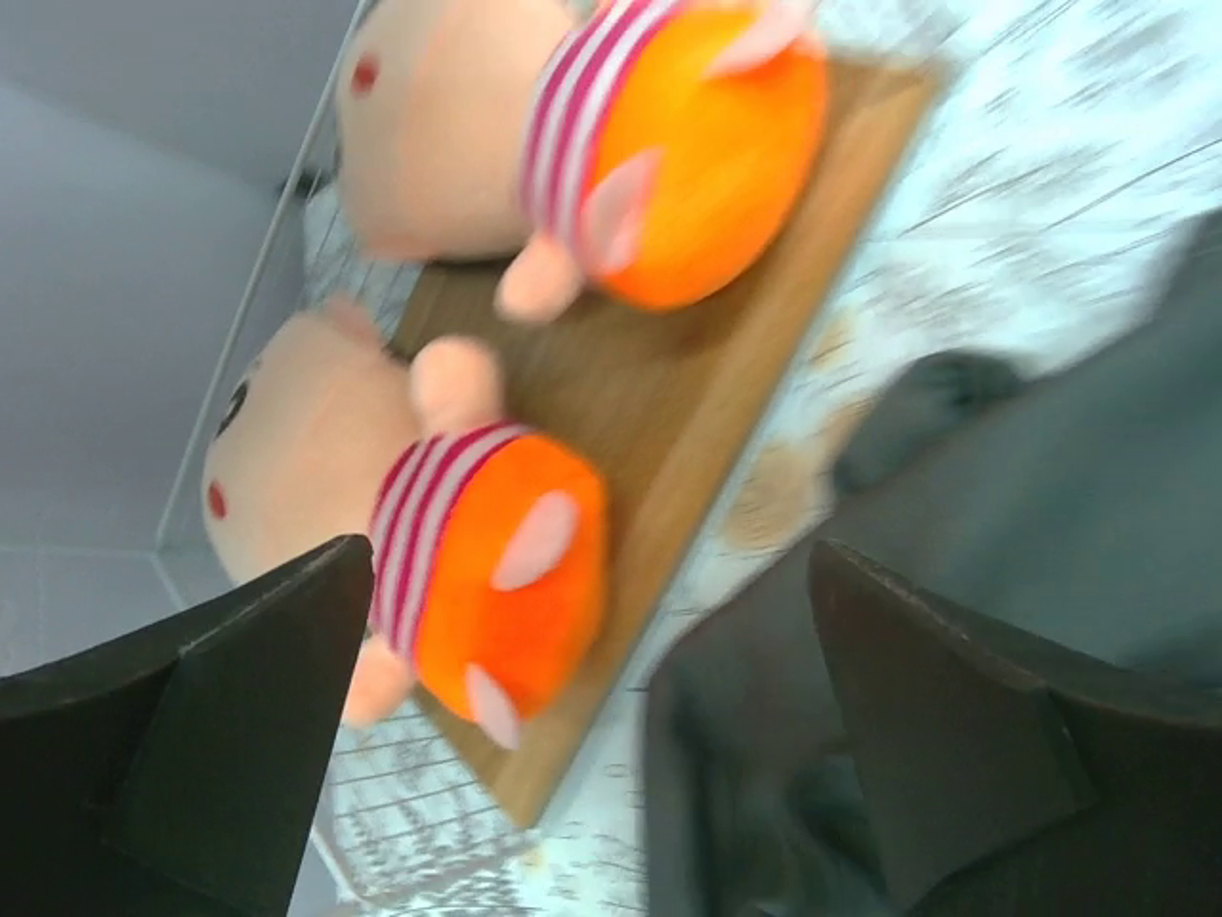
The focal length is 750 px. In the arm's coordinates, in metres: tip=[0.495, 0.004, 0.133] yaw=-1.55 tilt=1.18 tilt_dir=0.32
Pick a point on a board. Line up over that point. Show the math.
Board: pixel (659, 396)
Where the gripper would land: (766, 578)
Gap right in the picture ≈ -0.042 m
Gap up in the picture ≈ 0.065 m
Picture right, in the arm's axes = (cos(yaw), sin(yaw)) = (cos(-1.55), sin(-1.55)) = (0.021, -1.000)
Picture up, in the arm's axes = (-sin(yaw), cos(yaw)) = (1.000, 0.021)
Move = gap right × picture right + gap up × picture up = -0.042 × (0.021, -1.000) + 0.065 × (1.000, 0.021) = (0.064, 0.043) m
Target = tip + move = (0.495, 0.004) + (0.064, 0.043) = (0.559, 0.047) m
Length of the move = √(0.064² + 0.043²) = 0.077 m
Already lined up (within 0.02 m)? 0.077 ≥ 0.02, so no
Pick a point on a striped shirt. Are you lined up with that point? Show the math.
Striped shirt: pixel (422, 488)
Where the gripper would land: (766, 578)
Gap right in the picture ≈ -0.082 m
Gap up in the picture ≈ 0.026 m
Picture right, in the arm's axes = (cos(yaw), sin(yaw)) = (cos(-1.55), sin(-1.55)) = (0.021, -1.000)
Picture up, in the arm's axes = (-sin(yaw), cos(yaw)) = (1.000, 0.021)
Move = gap right × picture right + gap up × picture up = -0.082 × (0.021, -1.000) + 0.026 × (1.000, 0.021) = (0.024, 0.083) m
Target = tip + move = (0.495, 0.004) + (0.024, 0.083) = (0.519, 0.087) m
Length of the move = √(0.024² + 0.083²) = 0.086 m
Lined up (within 0.02 m)? 0.086 ≥ 0.02, so no
